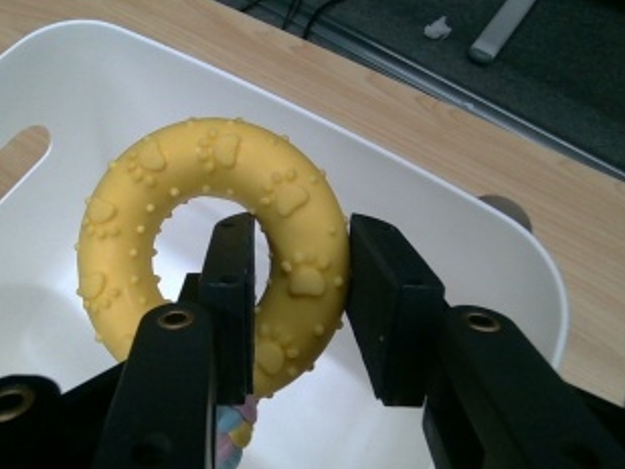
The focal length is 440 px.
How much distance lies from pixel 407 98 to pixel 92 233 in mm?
338

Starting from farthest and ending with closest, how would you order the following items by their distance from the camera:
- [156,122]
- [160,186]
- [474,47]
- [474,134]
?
[474,47]
[474,134]
[156,122]
[160,186]

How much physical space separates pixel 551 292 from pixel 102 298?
14.6 cm

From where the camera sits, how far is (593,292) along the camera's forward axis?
1.059 feet

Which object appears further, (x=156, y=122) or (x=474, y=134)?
(x=474, y=134)

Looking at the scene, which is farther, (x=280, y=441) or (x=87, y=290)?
(x=280, y=441)

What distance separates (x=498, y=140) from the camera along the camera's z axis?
0.370 metres

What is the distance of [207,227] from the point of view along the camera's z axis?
0.310m

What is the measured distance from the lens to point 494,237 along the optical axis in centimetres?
17.6

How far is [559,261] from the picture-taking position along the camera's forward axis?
1.084ft

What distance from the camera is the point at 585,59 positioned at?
1.305 metres

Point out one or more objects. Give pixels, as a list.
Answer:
- yellow ring toy [302,233]

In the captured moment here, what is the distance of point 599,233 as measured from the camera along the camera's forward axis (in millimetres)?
342

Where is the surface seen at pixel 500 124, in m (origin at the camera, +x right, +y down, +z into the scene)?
(0.475, -0.282, 1.177)

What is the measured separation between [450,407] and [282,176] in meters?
0.054

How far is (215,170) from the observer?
0.096 metres

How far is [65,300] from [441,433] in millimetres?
284

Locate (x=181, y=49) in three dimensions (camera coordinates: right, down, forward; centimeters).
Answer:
(-12.0, -16.8, 38.9)
